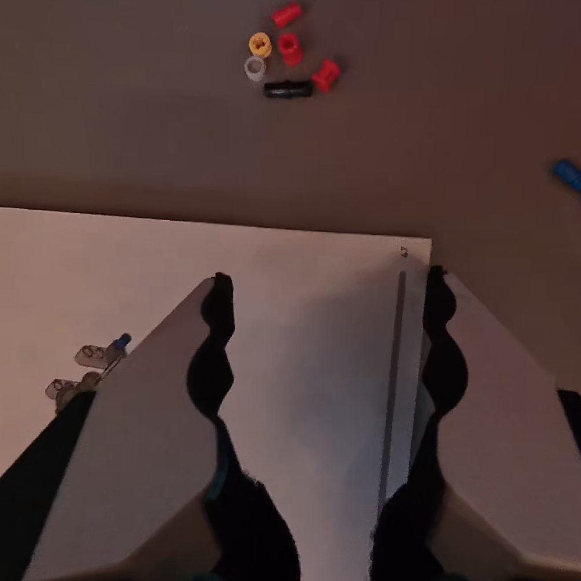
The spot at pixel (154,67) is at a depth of 18.6 centimeters.
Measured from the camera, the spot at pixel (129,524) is 6.7 centimeters away.
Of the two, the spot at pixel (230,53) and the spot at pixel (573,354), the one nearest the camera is the spot at pixel (573,354).
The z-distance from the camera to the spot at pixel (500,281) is 15.0 centimeters.
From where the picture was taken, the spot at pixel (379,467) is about 14.9 centimeters away.
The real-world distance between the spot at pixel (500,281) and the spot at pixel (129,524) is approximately 13.0 centimeters.
